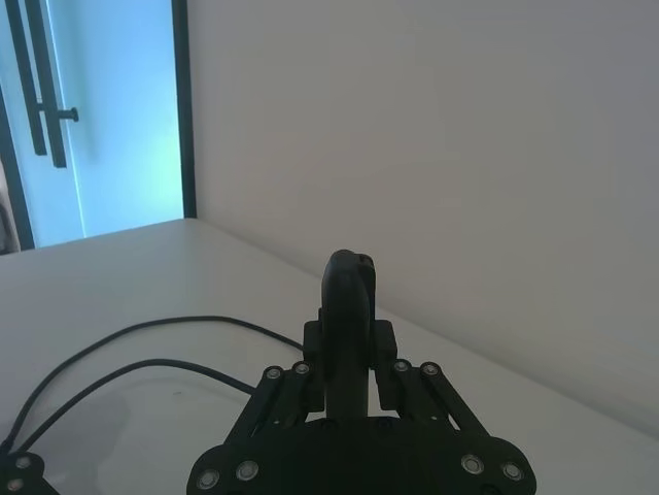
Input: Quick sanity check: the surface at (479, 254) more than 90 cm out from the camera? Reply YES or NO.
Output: NO
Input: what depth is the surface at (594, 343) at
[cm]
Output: 34.7 cm
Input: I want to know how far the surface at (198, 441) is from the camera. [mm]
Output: 265 mm
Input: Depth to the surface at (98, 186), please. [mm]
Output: 1327 mm
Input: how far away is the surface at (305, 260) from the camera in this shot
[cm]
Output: 58.9 cm
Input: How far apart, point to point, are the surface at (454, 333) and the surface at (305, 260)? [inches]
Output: 9.4 in
